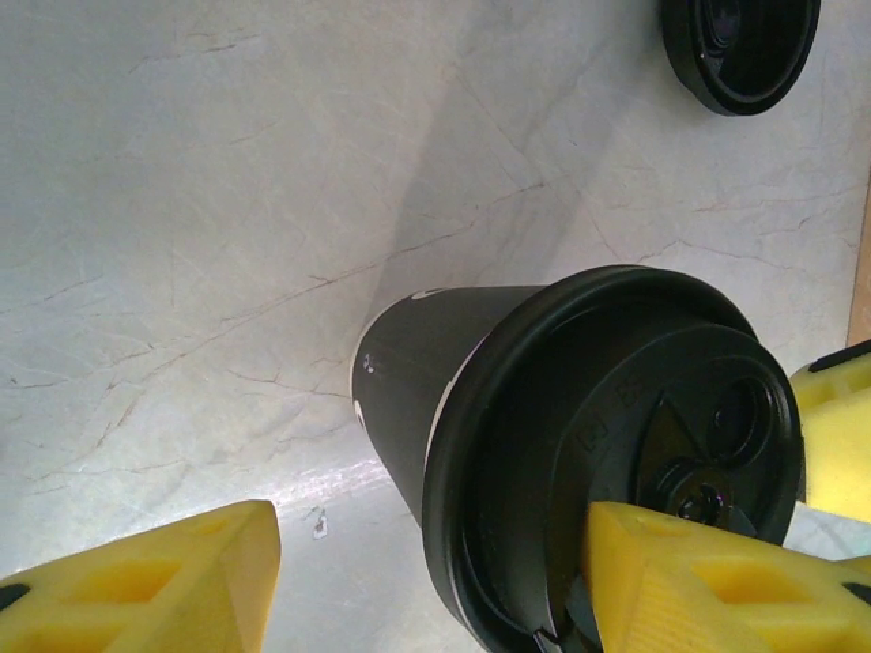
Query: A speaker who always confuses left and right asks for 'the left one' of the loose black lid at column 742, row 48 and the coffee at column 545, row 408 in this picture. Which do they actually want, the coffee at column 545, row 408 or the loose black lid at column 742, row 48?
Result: the loose black lid
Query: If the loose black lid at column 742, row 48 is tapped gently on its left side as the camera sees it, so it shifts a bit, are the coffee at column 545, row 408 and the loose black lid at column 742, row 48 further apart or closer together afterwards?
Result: further apart
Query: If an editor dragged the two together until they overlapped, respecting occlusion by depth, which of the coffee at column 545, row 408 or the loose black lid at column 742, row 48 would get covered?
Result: the loose black lid
